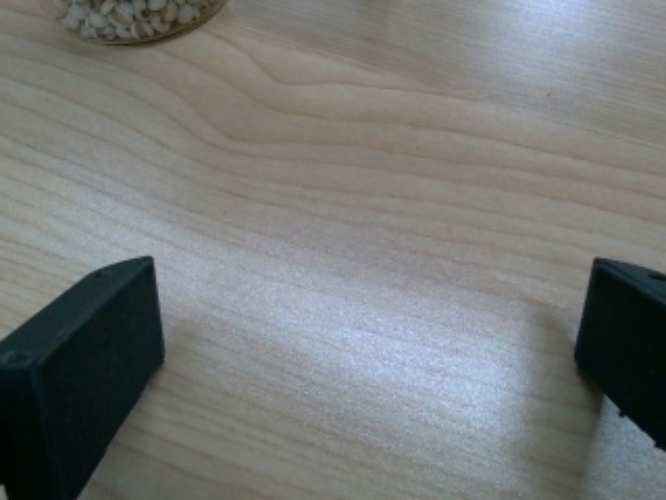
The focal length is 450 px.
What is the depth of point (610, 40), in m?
0.14
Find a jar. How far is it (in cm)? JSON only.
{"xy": [103, 21], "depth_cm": 13.6}
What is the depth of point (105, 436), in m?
0.07
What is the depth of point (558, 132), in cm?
12.8
